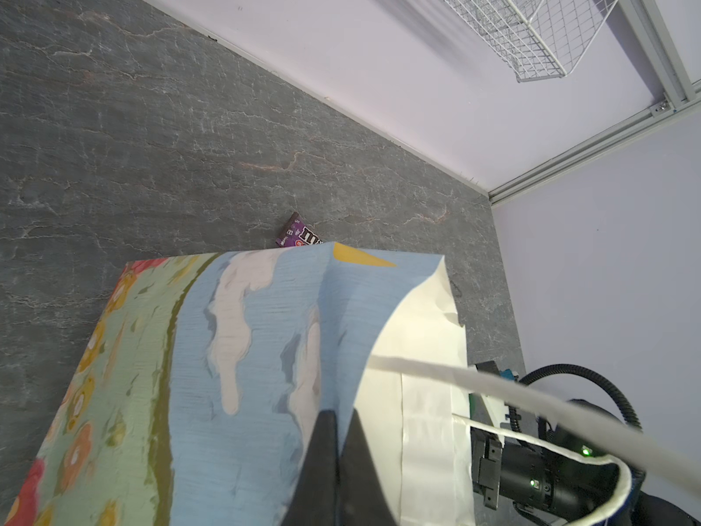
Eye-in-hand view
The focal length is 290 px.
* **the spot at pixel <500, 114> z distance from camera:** 0.659 meters
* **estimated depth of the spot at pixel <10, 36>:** 0.279 meters
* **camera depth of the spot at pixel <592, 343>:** 0.669 meters
